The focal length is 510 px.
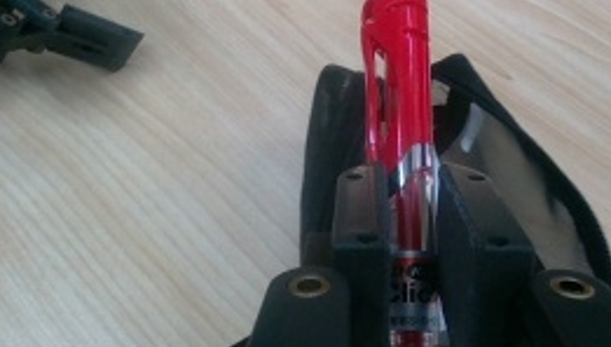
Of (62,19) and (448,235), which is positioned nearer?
(448,235)

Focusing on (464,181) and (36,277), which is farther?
(36,277)

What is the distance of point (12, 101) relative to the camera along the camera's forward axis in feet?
0.880

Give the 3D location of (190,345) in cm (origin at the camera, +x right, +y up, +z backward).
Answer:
(-4.4, -6.7, -20.2)

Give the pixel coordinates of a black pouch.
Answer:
(520, 179)

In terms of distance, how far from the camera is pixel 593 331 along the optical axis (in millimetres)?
59

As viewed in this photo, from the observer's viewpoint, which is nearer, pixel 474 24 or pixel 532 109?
pixel 532 109

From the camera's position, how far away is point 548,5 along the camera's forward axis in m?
0.314

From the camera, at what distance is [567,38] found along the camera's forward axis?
298 mm

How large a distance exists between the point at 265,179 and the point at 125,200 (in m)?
0.063

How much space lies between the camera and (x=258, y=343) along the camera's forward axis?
62mm

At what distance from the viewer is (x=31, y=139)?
25.6cm

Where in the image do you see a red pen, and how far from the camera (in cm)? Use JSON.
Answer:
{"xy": [403, 153], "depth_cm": 11.2}

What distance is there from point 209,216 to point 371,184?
14.7cm

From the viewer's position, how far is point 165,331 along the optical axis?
0.673 ft

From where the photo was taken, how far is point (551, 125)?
0.262 m

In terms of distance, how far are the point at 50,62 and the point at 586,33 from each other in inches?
12.17

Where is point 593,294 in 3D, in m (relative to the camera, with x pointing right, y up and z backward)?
(0.040, -0.017, -0.066)

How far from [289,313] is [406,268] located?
0.037m
